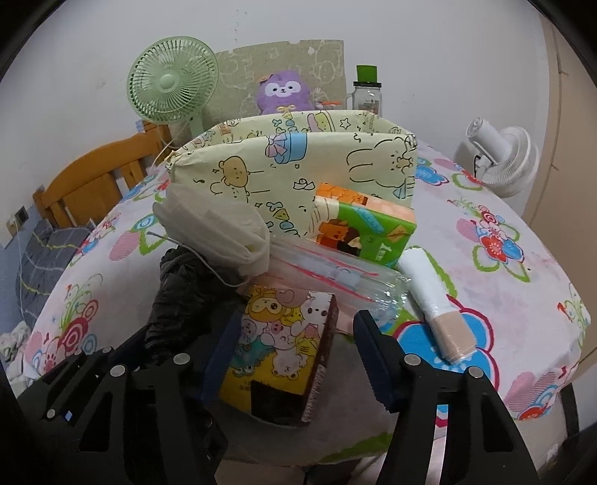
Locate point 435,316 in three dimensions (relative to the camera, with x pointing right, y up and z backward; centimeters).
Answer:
(9.0, -4.0, -12.6)

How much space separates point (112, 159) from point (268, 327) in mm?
892

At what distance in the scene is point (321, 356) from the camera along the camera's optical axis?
0.11 meters

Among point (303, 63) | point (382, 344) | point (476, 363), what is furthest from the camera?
point (303, 63)

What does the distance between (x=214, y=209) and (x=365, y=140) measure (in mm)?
109

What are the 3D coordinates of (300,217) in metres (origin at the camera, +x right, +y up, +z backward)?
(0.003, 0.031, -0.185)

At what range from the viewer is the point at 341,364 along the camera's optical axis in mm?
129

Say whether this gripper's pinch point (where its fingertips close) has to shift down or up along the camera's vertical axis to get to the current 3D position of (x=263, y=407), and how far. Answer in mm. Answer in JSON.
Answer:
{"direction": "down", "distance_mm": 38}

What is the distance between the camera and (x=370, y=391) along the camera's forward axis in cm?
11.3

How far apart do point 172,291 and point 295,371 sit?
0.281 ft

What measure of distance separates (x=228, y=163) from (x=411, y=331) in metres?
0.17

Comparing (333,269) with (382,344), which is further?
(333,269)

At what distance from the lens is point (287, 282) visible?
140mm

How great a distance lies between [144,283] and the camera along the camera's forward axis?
19.7cm

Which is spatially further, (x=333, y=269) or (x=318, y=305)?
(x=333, y=269)

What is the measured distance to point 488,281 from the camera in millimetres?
155

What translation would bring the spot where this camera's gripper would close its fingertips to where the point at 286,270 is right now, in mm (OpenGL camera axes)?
(-8, 27, -16)

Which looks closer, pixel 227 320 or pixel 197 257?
pixel 227 320

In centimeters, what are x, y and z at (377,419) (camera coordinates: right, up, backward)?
(4.5, -9.2, -9.9)

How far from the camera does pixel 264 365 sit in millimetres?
105

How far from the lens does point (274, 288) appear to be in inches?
5.16

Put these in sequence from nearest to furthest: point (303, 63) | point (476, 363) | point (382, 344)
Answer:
point (382, 344) < point (476, 363) < point (303, 63)

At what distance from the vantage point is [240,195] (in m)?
0.17

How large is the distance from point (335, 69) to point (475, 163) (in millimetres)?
542

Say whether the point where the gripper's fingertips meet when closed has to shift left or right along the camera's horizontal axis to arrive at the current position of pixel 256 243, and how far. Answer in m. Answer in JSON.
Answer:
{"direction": "left", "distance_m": 0.023}

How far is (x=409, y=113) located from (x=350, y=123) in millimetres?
543

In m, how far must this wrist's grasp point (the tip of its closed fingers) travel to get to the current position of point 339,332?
0.03
